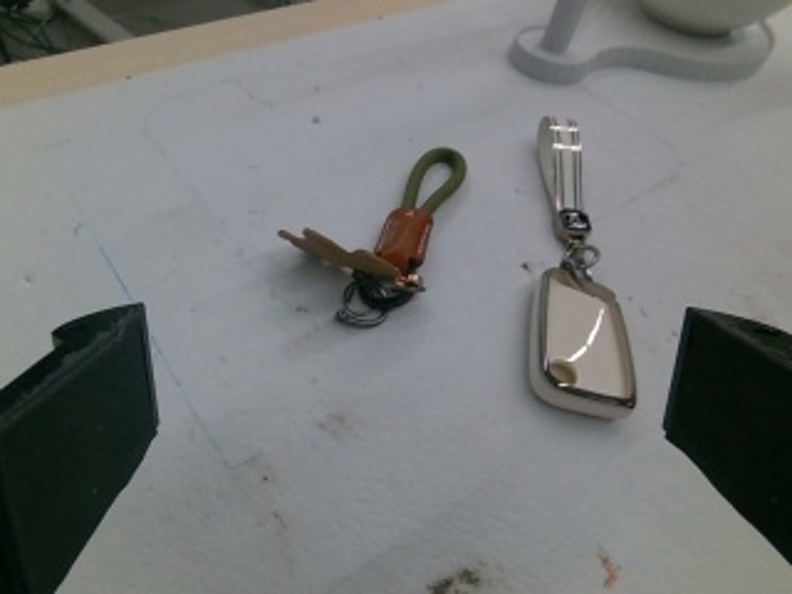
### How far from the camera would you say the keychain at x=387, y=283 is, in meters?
Approx. 0.237m

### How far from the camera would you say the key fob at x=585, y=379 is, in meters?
Approx. 0.211m

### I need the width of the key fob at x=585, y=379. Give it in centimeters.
Approx. 4.1cm

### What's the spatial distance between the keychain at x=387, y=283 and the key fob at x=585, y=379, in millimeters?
Approx. 90mm

